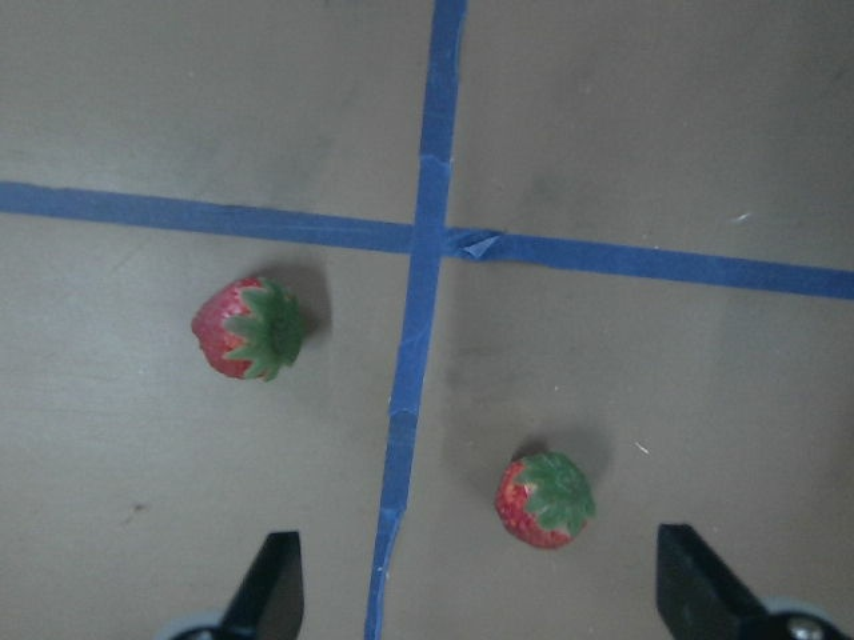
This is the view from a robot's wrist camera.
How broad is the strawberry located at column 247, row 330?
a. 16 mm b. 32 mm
b. 32 mm

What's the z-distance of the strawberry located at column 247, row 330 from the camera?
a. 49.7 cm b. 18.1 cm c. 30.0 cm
b. 18.1 cm

